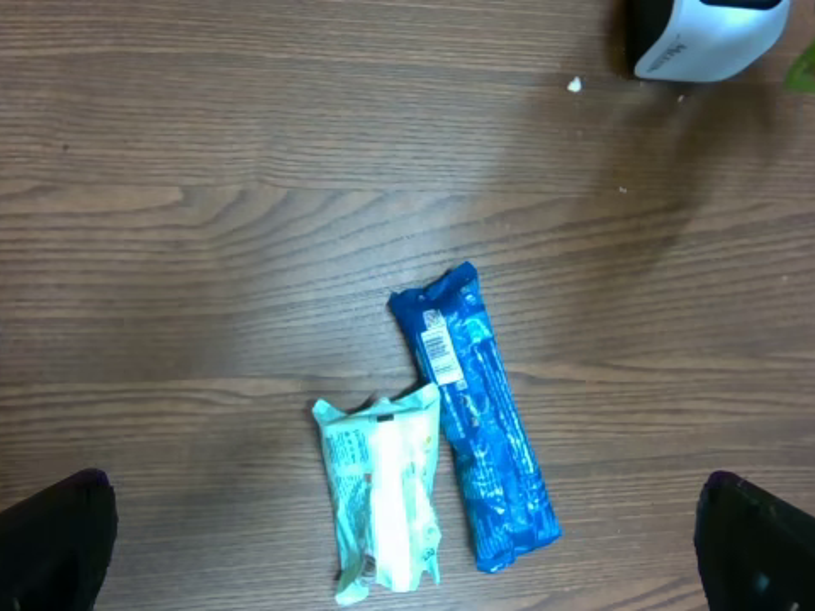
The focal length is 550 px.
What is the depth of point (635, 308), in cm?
40.8
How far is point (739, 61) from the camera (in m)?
0.396
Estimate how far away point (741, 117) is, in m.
0.434
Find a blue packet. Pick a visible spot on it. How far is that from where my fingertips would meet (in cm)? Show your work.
Where the fingertips would meet: pixel (393, 502), depth ≈ 9.5 cm
Blue packet: pixel (442, 316), depth ≈ 35.0 cm
Forward = object depth − fingertip depth = 35.0 − 9.5 = 25.5 cm
Right of the fingertips ≈ 2.9 cm
Down from the fingertips ≈ -2.8 cm
Straight-line distance = √(forward² + right² + down²) = √(25.5² + 2.9² + (-2.8)²) = 25.8 cm
